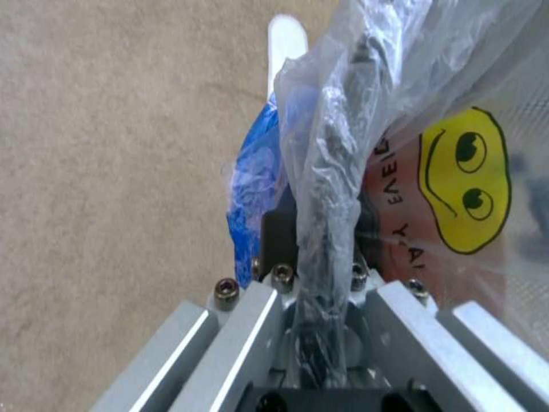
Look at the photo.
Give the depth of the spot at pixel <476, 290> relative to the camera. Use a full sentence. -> The spot at pixel <476, 290> sits 19.7 cm from the camera.
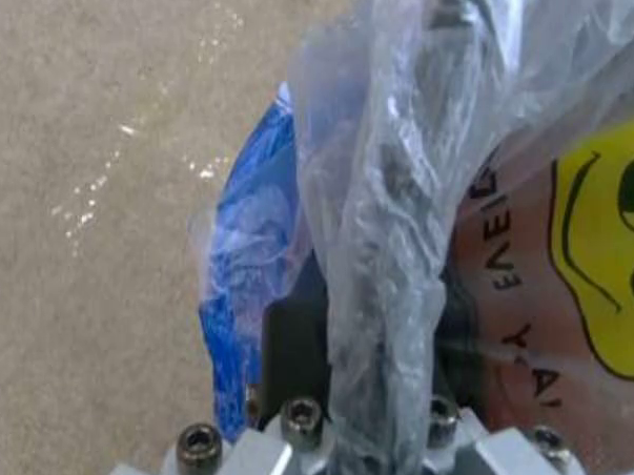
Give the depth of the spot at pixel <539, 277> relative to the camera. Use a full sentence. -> The spot at pixel <539, 277> sits 21.5 cm from the camera.
